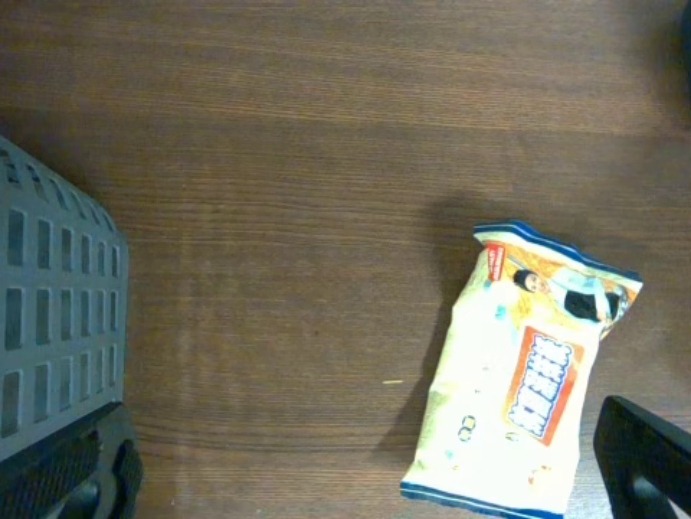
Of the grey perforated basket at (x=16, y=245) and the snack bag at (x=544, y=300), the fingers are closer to the grey perforated basket.
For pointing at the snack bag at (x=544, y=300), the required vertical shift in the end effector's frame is down.
